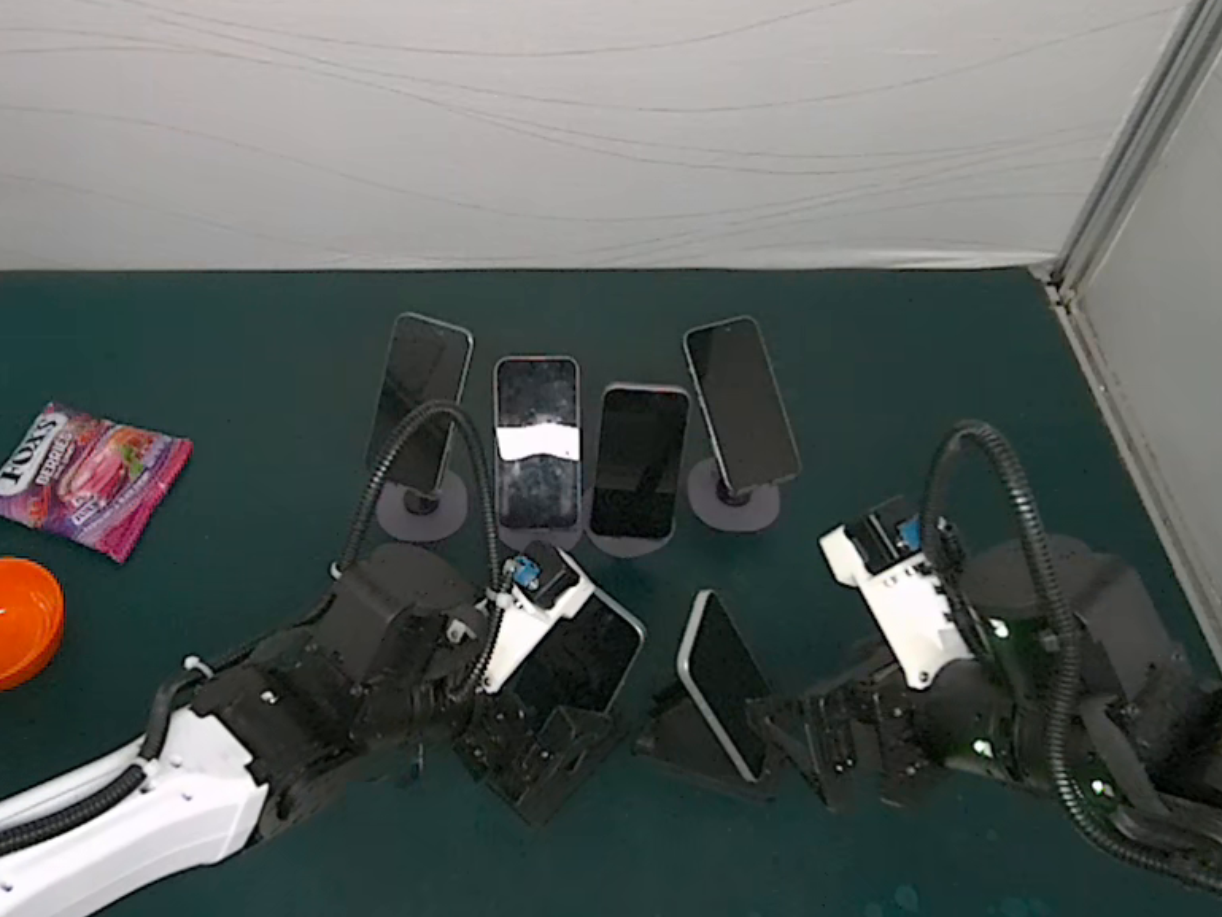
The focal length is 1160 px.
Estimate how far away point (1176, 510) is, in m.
1.119
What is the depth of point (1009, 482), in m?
0.480
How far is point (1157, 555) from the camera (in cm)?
103.0
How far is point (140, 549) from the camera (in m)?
1.020
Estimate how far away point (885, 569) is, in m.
0.603
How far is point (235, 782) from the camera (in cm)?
56.2
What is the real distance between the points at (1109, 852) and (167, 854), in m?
0.412
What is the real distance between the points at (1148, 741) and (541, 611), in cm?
32.4
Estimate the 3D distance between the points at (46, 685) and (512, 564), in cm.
45.8
